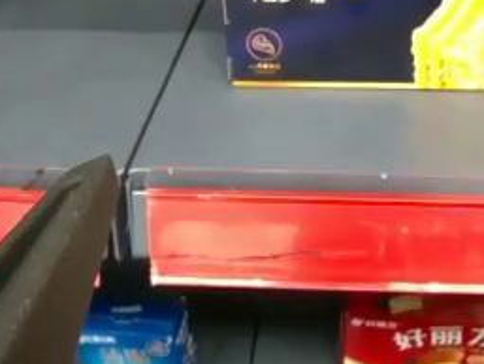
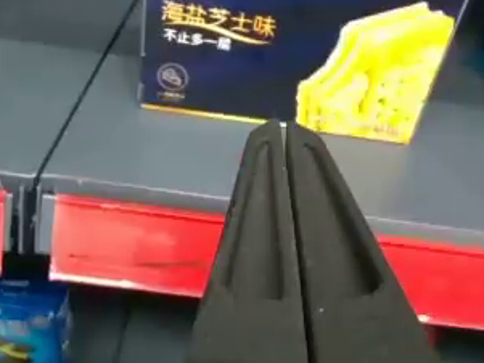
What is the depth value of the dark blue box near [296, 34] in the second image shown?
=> 27.7 cm
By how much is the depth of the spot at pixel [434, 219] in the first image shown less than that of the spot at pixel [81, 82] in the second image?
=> 7.6 cm
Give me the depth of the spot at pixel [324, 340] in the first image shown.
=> 67.8 cm
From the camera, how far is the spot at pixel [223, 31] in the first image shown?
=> 36.8 cm
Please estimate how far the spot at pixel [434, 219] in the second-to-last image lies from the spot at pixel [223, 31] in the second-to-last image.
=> 18.5 cm
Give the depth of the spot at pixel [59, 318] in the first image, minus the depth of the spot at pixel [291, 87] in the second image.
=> -20.2 cm
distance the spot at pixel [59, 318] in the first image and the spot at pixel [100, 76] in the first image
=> 25.6 cm
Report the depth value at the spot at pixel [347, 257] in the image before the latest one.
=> 25.6 cm
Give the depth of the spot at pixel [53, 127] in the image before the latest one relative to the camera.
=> 30.0 cm
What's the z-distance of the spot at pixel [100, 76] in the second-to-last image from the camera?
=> 33.4 cm
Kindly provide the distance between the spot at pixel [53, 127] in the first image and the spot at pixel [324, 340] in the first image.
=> 46.5 cm
